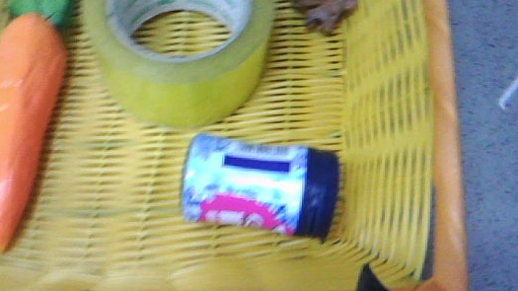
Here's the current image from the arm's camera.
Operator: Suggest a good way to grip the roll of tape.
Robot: pinch its wall, with one finger inside the hole
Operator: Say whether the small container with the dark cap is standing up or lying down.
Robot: lying on its side
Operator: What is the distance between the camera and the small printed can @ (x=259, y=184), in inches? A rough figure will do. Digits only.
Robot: 10
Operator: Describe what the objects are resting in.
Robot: a yellow woven basket
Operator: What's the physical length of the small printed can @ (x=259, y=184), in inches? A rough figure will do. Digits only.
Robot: 3
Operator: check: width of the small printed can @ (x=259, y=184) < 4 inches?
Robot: Yes.
